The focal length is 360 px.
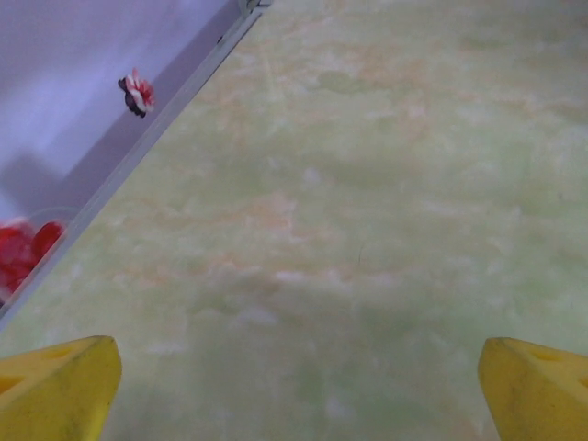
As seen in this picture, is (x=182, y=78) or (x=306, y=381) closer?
(x=306, y=381)

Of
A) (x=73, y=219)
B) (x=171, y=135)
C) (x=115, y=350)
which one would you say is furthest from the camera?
(x=73, y=219)

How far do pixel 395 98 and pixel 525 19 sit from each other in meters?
0.136

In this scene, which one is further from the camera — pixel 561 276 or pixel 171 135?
pixel 171 135

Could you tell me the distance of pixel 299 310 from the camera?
0.581ft

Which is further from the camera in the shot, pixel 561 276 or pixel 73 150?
pixel 73 150

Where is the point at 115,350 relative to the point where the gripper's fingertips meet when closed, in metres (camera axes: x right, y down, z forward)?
(-0.047, 0.004, -0.002)

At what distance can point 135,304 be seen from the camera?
197 mm

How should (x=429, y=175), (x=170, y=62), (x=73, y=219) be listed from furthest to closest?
(x=170, y=62) > (x=73, y=219) > (x=429, y=175)

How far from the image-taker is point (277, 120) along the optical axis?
26.7 centimetres

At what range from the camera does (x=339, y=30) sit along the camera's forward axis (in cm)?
32.8

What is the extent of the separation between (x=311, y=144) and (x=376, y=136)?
0.043 metres

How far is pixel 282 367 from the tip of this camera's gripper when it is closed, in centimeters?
7.7

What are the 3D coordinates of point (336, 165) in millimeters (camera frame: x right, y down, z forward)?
(27, -35, 230)

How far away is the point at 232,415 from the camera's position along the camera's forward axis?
0.155 meters

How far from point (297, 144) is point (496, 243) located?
0.136 meters

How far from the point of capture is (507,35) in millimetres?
278

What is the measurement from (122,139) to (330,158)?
0.717 feet

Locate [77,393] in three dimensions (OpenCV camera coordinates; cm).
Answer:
(-4.7, 3.8, 7.8)

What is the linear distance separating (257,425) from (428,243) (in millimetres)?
118

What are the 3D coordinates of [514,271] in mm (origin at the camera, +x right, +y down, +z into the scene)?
(104, 24, 169)

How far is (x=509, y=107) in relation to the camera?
0.232m

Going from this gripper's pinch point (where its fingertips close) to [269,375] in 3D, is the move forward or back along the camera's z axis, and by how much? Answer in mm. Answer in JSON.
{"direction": "forward", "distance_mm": 67}

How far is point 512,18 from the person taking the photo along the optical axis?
0.290m

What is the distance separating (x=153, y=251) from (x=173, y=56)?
0.259 metres

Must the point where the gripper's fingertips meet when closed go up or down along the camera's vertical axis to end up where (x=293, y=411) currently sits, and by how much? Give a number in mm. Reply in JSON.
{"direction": "down", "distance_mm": 51}

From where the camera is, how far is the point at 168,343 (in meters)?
0.180
